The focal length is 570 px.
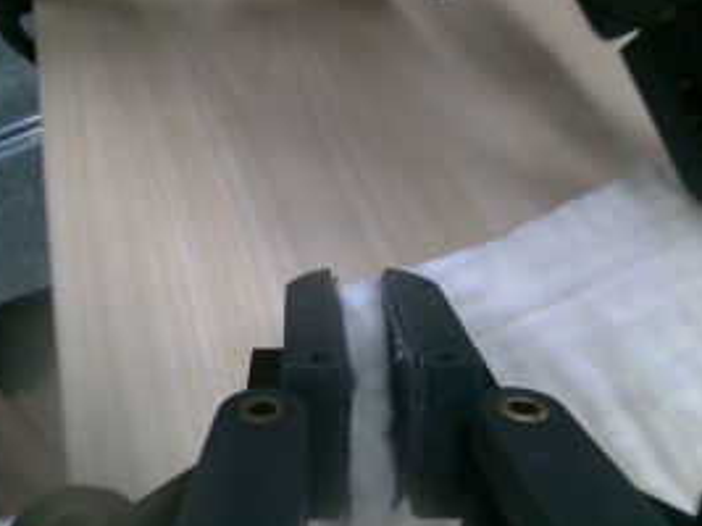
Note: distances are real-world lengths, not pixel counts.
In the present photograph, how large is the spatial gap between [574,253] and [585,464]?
0.072 metres

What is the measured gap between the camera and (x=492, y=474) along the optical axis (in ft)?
0.208

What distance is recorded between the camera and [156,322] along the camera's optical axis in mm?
137

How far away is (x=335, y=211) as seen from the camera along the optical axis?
0.148 m

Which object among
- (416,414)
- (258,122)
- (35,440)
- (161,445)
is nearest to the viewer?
(416,414)

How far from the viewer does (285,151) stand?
6.33 inches

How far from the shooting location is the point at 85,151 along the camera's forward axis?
0.172 metres

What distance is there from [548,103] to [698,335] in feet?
0.262

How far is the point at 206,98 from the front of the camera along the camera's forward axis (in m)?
0.177

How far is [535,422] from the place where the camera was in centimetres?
6.7

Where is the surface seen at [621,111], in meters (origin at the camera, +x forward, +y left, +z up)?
(0.153, -0.069, 0.039)

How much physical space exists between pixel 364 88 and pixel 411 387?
114 millimetres

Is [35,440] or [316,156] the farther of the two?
[35,440]

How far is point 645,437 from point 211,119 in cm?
13.9

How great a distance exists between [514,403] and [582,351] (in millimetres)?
35

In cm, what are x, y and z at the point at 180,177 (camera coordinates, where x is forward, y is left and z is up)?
(16.1, 4.9, 2.4)

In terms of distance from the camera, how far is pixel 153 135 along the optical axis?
0.564 feet

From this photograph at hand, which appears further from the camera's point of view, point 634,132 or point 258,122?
point 258,122

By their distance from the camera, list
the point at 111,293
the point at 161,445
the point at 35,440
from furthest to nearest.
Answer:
1. the point at 35,440
2. the point at 111,293
3. the point at 161,445

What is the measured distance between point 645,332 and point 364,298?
1.91 inches

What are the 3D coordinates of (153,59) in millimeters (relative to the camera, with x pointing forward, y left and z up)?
(191, 67, 69)

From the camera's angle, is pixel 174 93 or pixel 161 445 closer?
pixel 161 445

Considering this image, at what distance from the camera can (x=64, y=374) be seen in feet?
0.439
